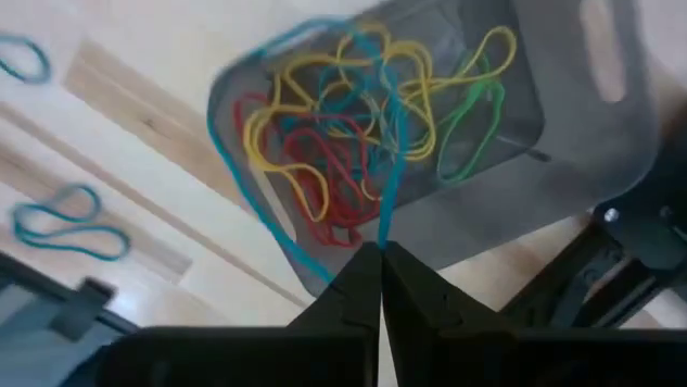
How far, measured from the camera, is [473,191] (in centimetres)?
26.5

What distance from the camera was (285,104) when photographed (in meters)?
0.239

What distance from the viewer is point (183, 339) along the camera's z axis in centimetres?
3.5

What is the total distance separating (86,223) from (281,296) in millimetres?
159

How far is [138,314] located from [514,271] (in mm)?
317

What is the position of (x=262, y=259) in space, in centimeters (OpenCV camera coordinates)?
(-6.5, 5.2, 28.1)

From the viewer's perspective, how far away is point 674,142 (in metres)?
0.239

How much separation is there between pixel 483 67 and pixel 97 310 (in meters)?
0.346

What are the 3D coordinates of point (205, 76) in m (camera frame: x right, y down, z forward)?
(-0.092, -0.078, 0.237)

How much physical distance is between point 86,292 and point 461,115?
319 millimetres

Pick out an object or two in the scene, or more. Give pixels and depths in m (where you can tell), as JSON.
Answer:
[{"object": "blue band", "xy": [244, 190]}, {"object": "bin", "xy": [562, 116], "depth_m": 0.250}]

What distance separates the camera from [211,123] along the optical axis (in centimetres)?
24.6

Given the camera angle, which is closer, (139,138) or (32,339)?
(139,138)

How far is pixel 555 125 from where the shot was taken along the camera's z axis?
25.2 centimetres

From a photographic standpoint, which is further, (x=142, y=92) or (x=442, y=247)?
(x=442, y=247)

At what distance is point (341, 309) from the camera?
0.211 feet

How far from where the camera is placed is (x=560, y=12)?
9.02 inches
